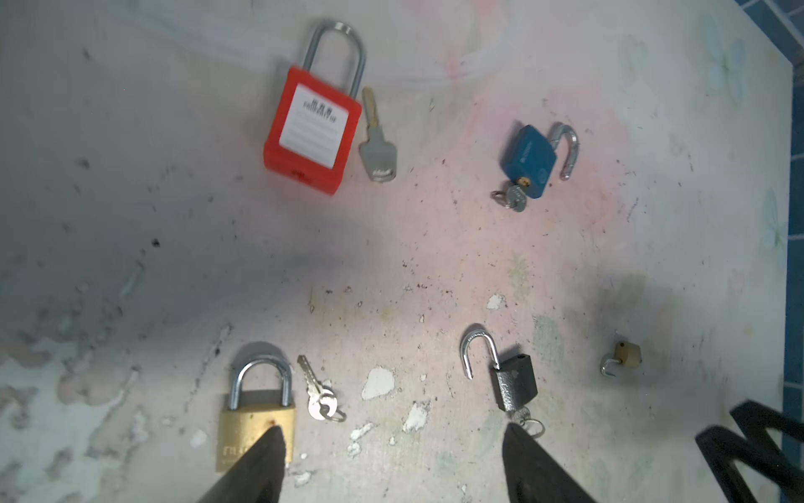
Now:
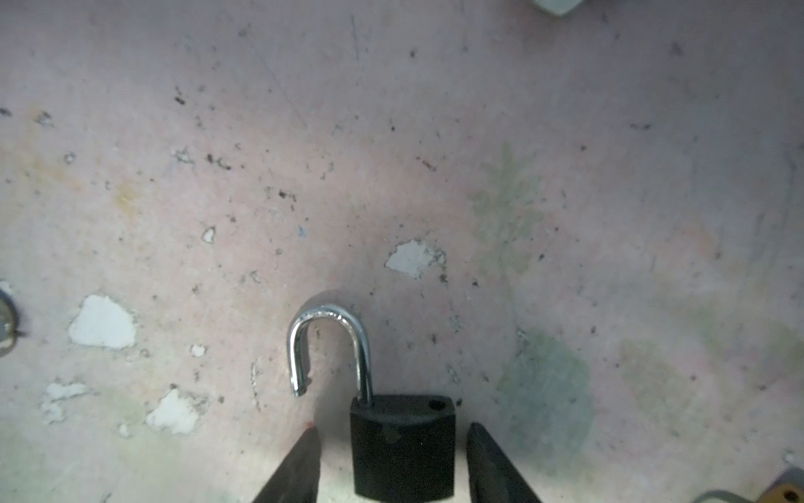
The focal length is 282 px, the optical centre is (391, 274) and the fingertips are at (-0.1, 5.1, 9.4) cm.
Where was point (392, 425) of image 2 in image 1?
[514, 369]
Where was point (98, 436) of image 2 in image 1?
[379, 452]
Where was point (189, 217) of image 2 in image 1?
[413, 314]
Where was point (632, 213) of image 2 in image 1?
[551, 262]
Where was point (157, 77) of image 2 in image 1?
[395, 259]
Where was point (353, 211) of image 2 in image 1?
[472, 290]
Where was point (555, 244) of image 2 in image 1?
[534, 280]
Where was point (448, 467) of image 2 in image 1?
[534, 379]
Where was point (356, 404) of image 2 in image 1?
[496, 369]
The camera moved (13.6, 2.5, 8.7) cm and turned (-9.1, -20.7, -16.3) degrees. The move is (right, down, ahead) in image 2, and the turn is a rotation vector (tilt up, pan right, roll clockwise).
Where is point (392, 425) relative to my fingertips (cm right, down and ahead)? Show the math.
Match in image 1: (514, 369)
Lens distortion: small
Without the rotation = (514, 369) rotated by (9.1, 20.7, 16.3) degrees = (616, 390)
Disparity in x = 616 - 392 = 224 px
Pixels from centre = 616 - 391 = 225 px
Depth = (focal length × move right - pixels from centre × move ahead) / disparity = (282 × 13.6 - 225 × 8.7) / 224 = (3835.2 - 1957.5) / 224 = 1877.7 / 224 = 8.4 cm
Right of the camera ≈ 0.0 cm
Down from the camera ≈ 4.2 cm
From the fingertips = (right, down, depth) - fingertips = (0.0, 4.2, 8.4) - (-0.1, 5.1, 9.4) = (0.1, -0.9, -1.0) cm
Would the fingertips close on that exact spot? maybe
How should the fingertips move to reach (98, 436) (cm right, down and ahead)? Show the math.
Match in image 1: (379, 452)
Lens distortion: small
Without the rotation = (379, 452) rotated by (9.1, 20.7, 16.3) degrees = (438, 402)
Disparity in x = 438 - 98 = 340 px
Pixels from centre = 438 - 391 = 47 px
Depth = (focal length × move right - pixels from centre × move ahead) / disparity = (282 × 13.6 - 47 × 8.7) / 340 = (3835.2 - 408.9) / 340 = 3426.3 / 340 = 10.1 cm
Right of the camera ≈ -10.6 cm
Down from the camera ≈ 5.4 cm
From the fingertips = (right, down, depth) - fingertips = (-10.6, 5.4, 10.1) - (-0.1, 5.1, 9.4) = (-10.5, 0.3, 0.7) cm
Would the fingertips close on that exact spot? no
